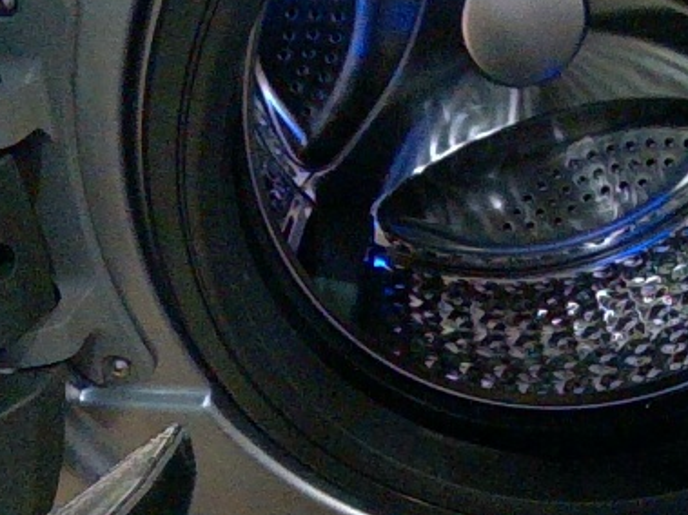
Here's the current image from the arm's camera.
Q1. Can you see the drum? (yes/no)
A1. Yes

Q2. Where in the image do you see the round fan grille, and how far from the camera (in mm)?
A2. The camera can't see the round fan grille from here.

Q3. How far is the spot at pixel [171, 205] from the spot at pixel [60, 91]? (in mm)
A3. Around 51 mm, point to point.

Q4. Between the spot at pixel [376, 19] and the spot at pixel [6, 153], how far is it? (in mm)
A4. My estimate is 497 mm.

